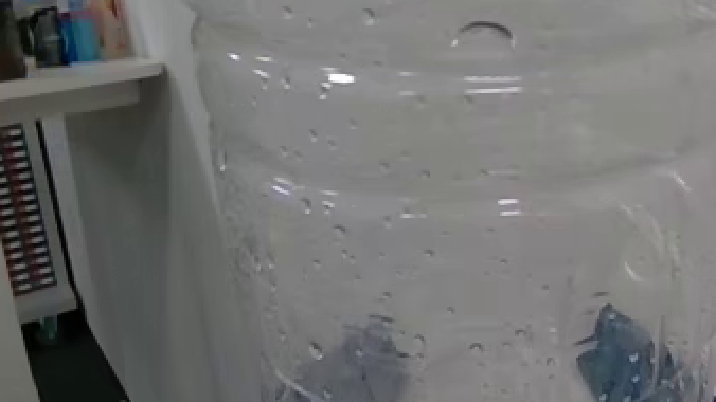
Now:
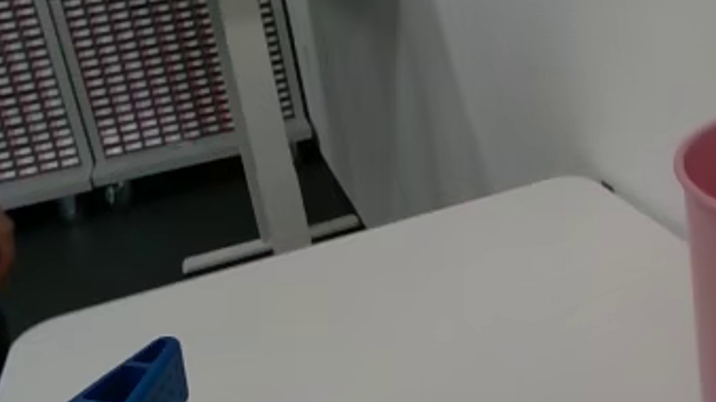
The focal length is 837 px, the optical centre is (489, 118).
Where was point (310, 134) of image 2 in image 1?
[75, 304]
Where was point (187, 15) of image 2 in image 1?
out of view
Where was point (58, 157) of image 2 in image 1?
out of view
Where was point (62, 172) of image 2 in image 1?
out of view
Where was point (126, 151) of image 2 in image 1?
out of view
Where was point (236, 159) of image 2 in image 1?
out of view
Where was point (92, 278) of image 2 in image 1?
out of view
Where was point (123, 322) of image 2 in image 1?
out of view
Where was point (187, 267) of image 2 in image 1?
out of view
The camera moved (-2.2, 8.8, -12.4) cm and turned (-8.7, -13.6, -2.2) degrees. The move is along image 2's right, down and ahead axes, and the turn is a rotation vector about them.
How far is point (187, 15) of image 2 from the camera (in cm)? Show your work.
Match in image 1: out of view, so can't triangulate
Depth ≈ 332.5 cm
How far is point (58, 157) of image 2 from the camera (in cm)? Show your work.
Match in image 1: out of view, so can't triangulate
Depth ≈ 325.7 cm
